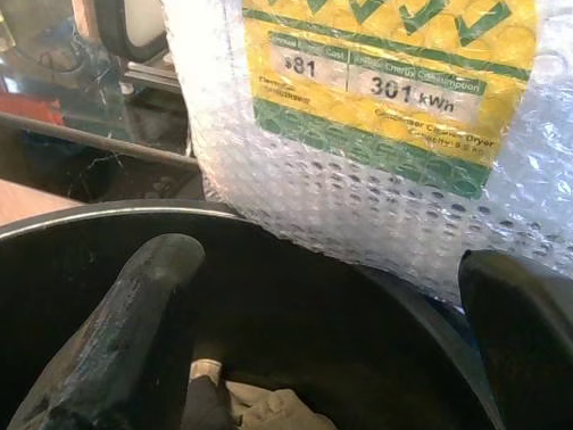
**From where this photo was taken, how far away is pixel (512,46)? Report lengths in inches.**
4.4 in

**Depth of pixel (542,421) from the viewer? Report lengths in inches.**
2.8 in

**How much distance separates the camera from pixel (274,228)? Report lengths in inches.**
9.0 in

**How far do you reckon pixel (209,162) is from pixel (542,421)? Report lengths in inches.**
7.1 in

